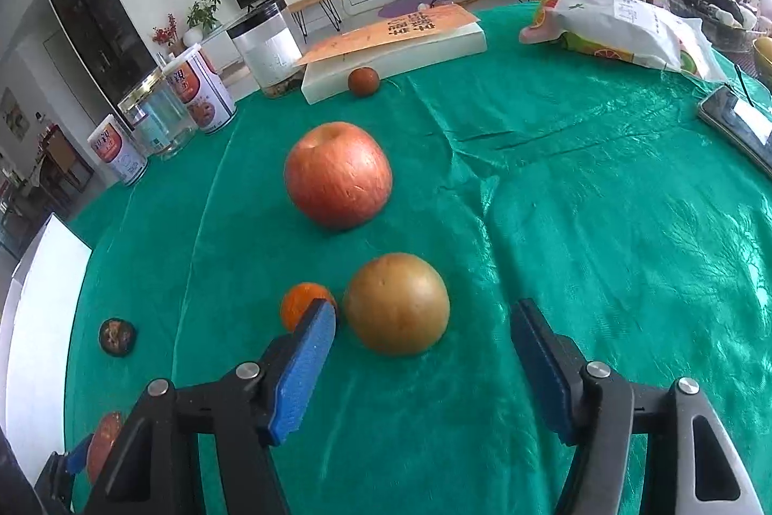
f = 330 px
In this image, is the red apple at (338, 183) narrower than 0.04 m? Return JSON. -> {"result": false}
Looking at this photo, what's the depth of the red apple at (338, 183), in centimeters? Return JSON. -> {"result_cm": 17.9}
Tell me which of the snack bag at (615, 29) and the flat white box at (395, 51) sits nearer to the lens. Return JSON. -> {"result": "snack bag"}
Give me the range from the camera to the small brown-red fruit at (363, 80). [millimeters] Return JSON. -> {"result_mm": 300}
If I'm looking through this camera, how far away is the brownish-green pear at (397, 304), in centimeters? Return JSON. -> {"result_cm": 13.1}
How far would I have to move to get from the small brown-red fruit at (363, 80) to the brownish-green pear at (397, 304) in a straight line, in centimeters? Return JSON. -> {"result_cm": 24.3}
